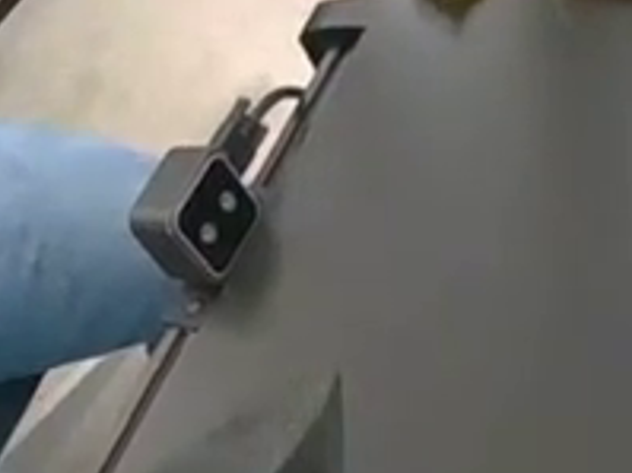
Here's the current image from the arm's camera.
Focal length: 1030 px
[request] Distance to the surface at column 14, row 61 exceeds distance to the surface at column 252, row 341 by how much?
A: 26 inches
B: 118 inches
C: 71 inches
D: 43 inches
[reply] C
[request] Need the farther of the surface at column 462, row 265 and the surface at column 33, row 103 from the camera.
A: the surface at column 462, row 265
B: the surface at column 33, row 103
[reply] B
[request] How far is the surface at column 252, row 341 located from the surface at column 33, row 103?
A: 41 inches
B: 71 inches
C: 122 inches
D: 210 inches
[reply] B
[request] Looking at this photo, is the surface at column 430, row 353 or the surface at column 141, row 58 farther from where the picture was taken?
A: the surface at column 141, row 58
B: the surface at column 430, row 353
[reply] A
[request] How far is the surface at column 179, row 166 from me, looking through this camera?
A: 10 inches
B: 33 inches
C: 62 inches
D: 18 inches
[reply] D
